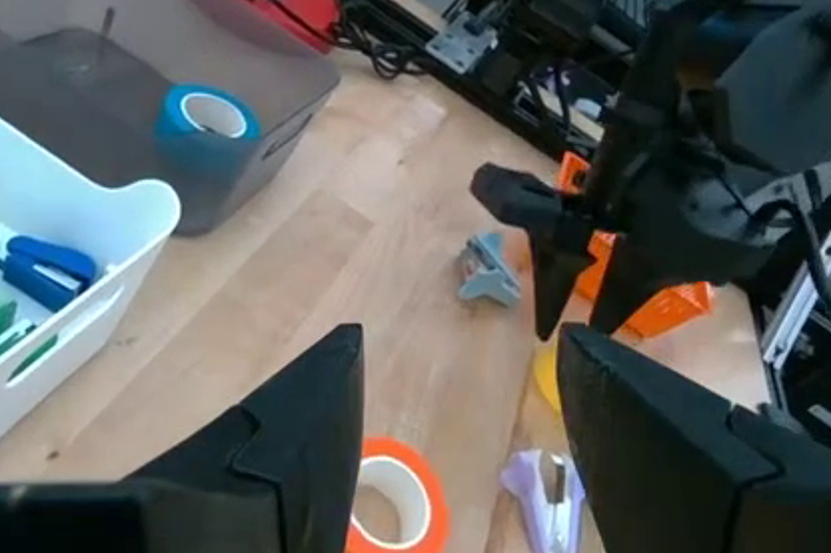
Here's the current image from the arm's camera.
**Teleop check — nudging the hand 9 centimetres forward, would it still be short of the small blue stapler at pixel (48, 272)?**
yes

**The small blue stapler at pixel (48, 272) sits on which side of the fingers, left or right?**
left

